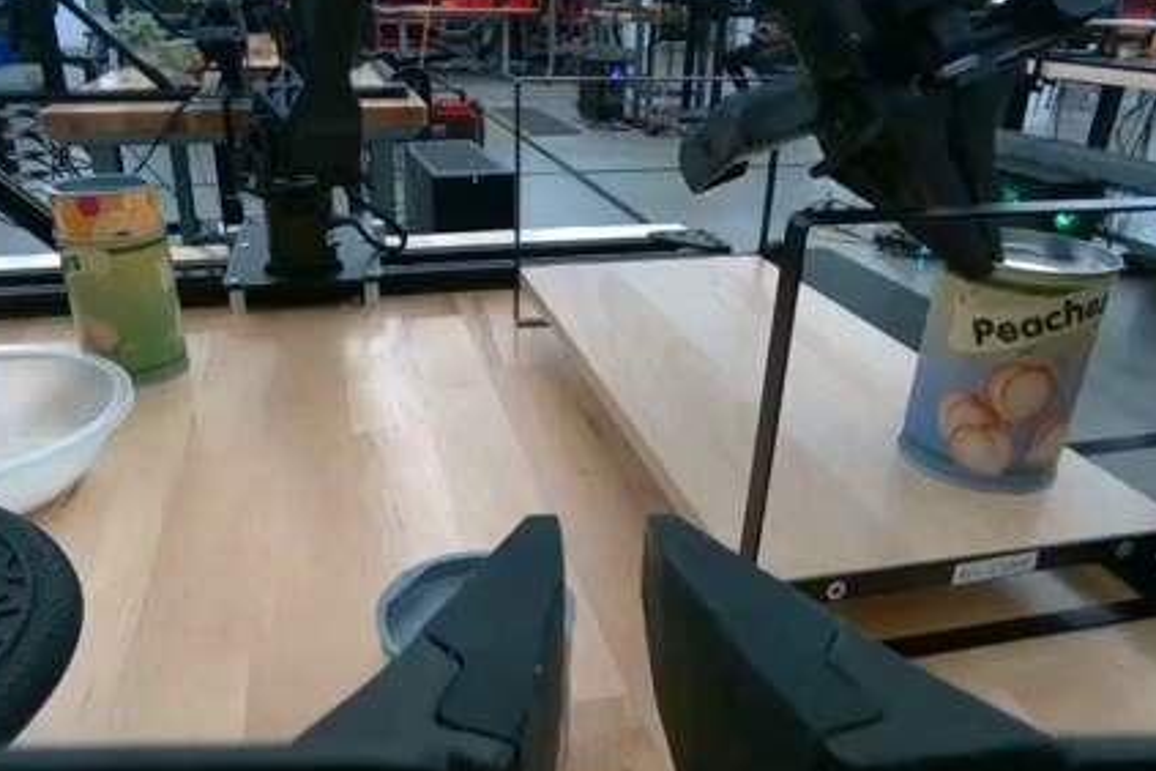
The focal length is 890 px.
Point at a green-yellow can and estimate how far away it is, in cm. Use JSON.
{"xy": [116, 266], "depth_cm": 54.3}
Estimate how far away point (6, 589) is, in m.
0.192
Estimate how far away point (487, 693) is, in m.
0.063
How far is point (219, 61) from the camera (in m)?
2.101
